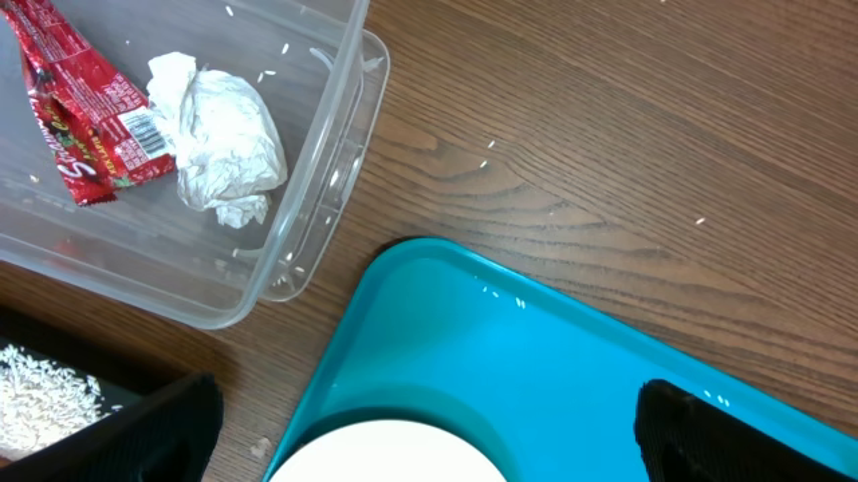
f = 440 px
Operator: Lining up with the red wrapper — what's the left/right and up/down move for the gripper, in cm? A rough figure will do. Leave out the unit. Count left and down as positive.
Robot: 19, -3
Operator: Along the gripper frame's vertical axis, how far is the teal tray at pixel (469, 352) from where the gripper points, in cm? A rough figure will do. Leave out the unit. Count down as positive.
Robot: 13
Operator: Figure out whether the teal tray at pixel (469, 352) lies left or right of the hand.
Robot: right
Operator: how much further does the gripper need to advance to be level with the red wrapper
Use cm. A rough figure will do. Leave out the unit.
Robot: 18
